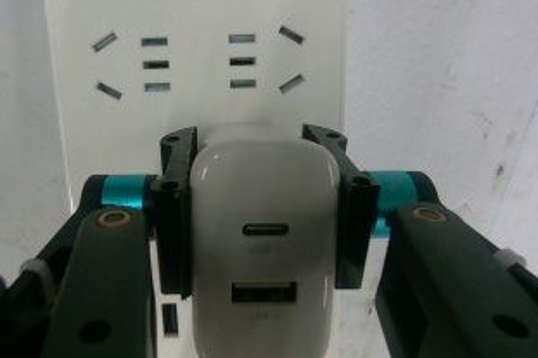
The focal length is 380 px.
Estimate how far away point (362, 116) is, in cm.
14.2
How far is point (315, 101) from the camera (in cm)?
11.1
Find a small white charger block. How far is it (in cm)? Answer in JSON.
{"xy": [263, 173], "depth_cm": 6.2}
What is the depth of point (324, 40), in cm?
10.8
